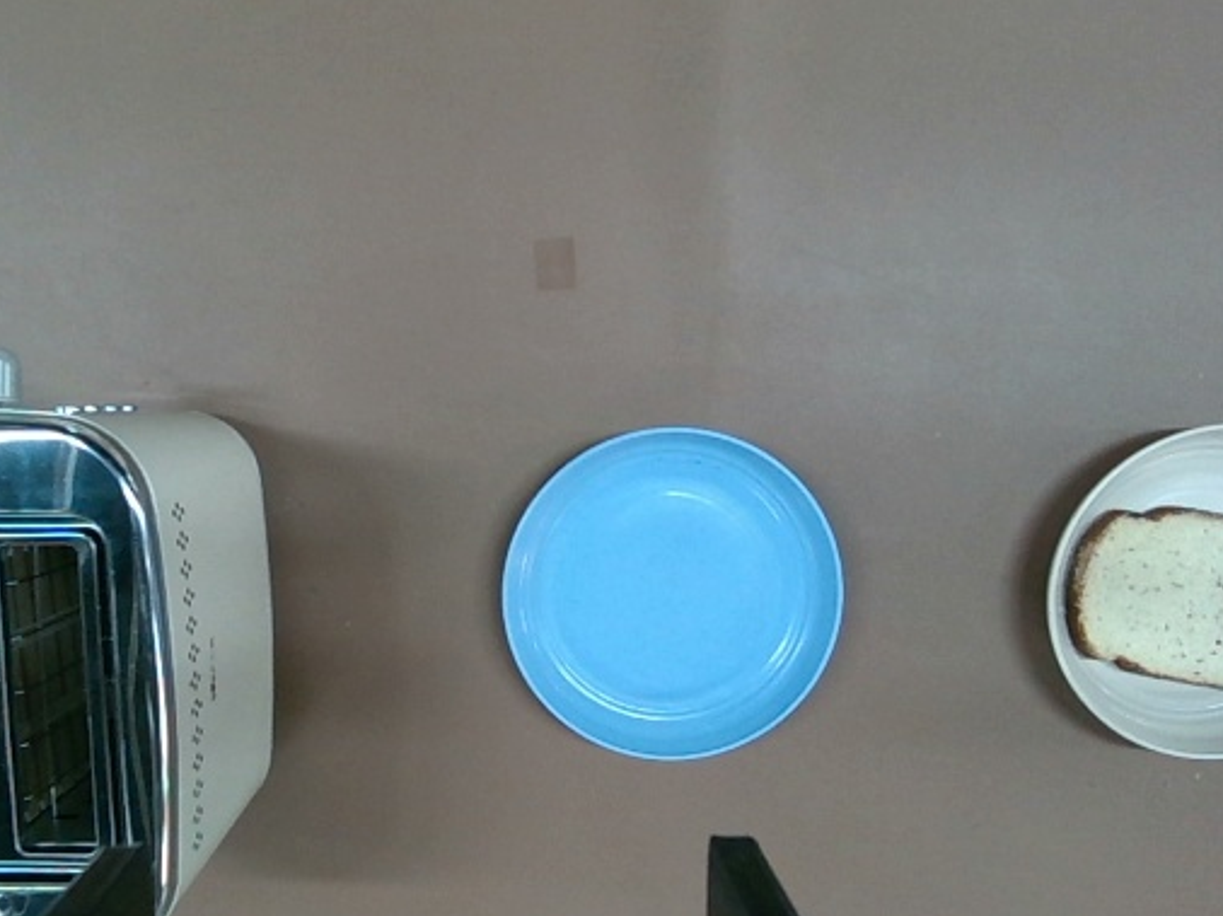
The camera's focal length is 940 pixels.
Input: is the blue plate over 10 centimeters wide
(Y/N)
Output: Y
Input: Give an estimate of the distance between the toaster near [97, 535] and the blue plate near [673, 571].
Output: Close to 32.2 centimeters.
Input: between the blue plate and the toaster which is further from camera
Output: The farther one is the blue plate.
